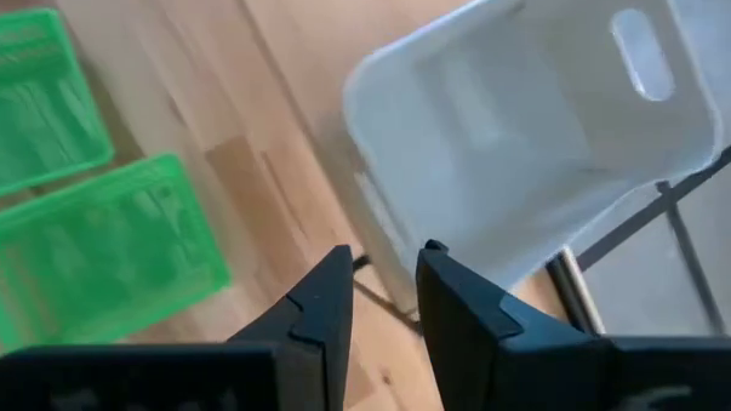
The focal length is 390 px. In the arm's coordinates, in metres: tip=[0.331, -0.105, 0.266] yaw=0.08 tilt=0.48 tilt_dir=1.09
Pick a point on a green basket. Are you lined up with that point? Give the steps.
Green basket: at (32, 137)
Where the gripper would land: (283, 224)
Offset right in the picture ≈ -0.203 m
Offset up in the picture ≈ 0.071 m
Picture right, in the arm's axes = (cos(yaw), sin(yaw)) = (cos(0.08), sin(0.08)) = (0.997, 0.080)
Picture up, in the arm's axes = (-sin(yaw), cos(yaw)) = (-0.080, 0.997)
Move = offset right × picture right + offset up × picture up = -0.203 × (0.997, 0.080) + 0.071 × (-0.080, 0.997) = (-0.208, 0.055) m
Target = tip + move = (0.331, -0.105) + (-0.208, 0.055) = (0.123, -0.050) m
Length of the move = √((-0.208)² + 0.055²) = 0.215 m
Lined up (within 0.02 m)? 0.215 ≥ 0.02, so no
